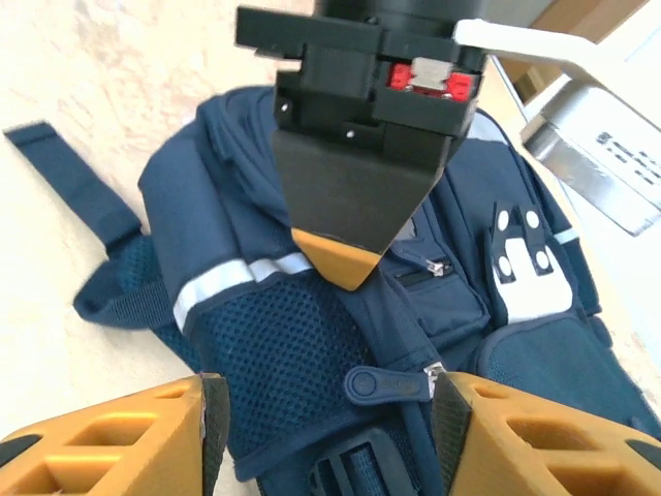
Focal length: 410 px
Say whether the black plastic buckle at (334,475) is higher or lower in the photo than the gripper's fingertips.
Lower

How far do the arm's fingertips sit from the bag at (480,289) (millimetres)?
208 mm

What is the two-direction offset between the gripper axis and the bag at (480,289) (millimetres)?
Right: 100 mm, then down: 78 mm

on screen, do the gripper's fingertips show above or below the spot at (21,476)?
Above

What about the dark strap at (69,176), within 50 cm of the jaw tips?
Yes

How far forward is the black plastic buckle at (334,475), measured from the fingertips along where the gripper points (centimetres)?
3.2 cm

